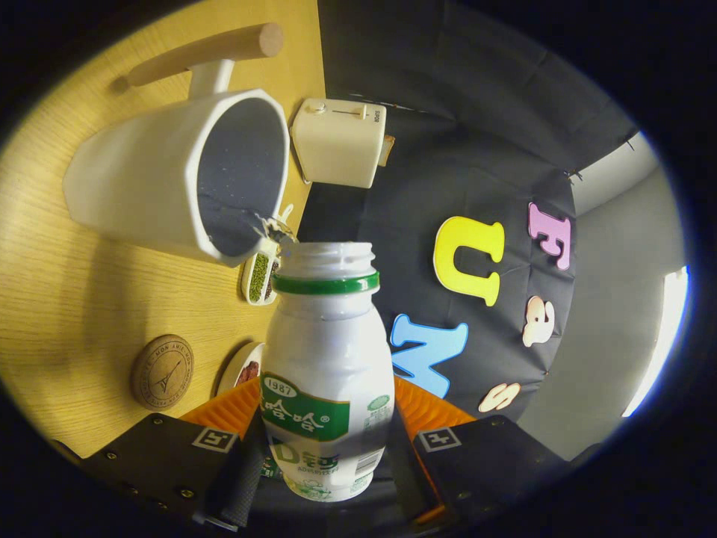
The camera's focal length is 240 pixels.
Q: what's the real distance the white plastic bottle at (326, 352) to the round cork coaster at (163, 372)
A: 16.9 centimeters
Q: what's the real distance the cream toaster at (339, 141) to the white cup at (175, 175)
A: 38.0 centimeters
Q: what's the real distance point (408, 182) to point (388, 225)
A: 20.8 centimeters
